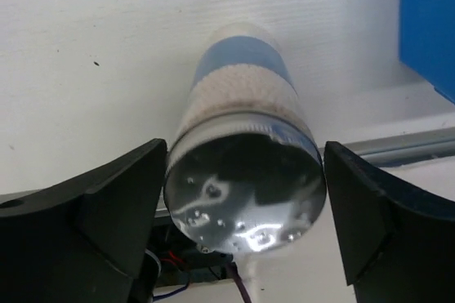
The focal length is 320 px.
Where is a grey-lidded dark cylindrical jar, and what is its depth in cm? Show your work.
Location: (246, 189)
Endpoints: (167, 169), (303, 117)
Size in the image = √((303 − 167)² + (169 − 117)²) = 146 px
Physical size ≈ 5.1 cm
Depth = focal length × physical size ÷ size in the image = 320 × 5.1 ÷ 146 = 11.2 cm
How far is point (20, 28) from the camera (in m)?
0.223
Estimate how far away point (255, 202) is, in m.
0.106
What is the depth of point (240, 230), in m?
0.112
